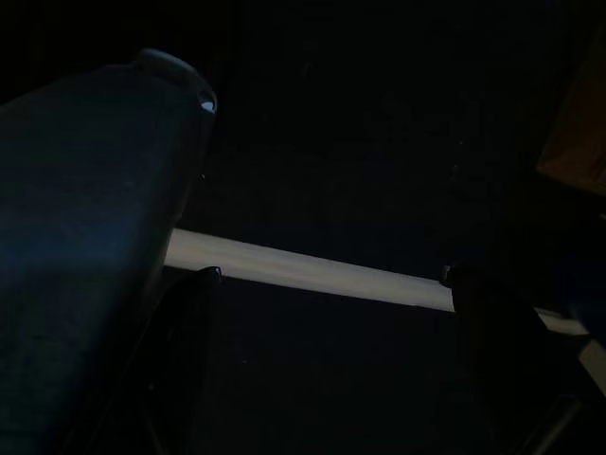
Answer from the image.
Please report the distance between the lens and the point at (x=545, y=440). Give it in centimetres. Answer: 6.8
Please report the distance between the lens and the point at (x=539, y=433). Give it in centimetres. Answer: 6.8
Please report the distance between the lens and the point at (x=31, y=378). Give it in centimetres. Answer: 7.0
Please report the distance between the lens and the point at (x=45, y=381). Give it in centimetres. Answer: 7.1
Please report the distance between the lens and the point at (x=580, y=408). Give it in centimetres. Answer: 6.3
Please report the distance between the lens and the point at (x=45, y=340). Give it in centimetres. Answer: 7.6
